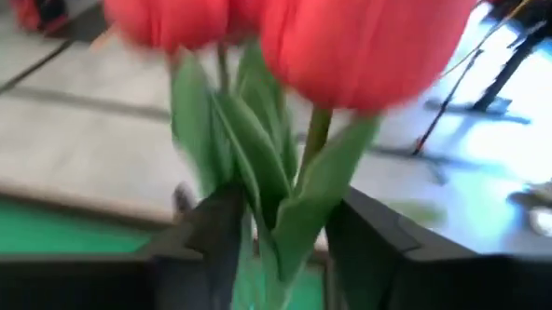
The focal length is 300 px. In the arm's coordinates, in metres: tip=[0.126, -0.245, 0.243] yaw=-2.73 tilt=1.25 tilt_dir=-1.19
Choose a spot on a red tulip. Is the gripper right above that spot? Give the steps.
Red tulip: at (362, 31)
Going straight down, the gripper lands at: (281, 192)
Error right in the picture ≈ 0.007 m
Error up in the picture ≈ -0.013 m (measured in the arm's xy plane; from this camera angle, the point appears above the landing spot)
Picture right, in the arm's axes = (cos(yaw), sin(yaw)) = (cos(-2.73), sin(-2.73)) = (-0.916, -0.400)
Picture up, in the arm's axes = (-sin(yaw), cos(yaw)) = (0.400, -0.916)
Move = error right × picture right + error up × picture up = 0.007 × (-0.916, -0.400) + (-0.013) × (0.400, -0.916) = (-0.012, 0.009) m
New position = tip + move = (0.126, -0.245) + (-0.012, 0.009) = (0.114, -0.236) m
Length of the move = √((-0.012)² + 0.009²) = 0.015 m
Lined up (within 0.02 m)? 0.015 < 0.02, so yes
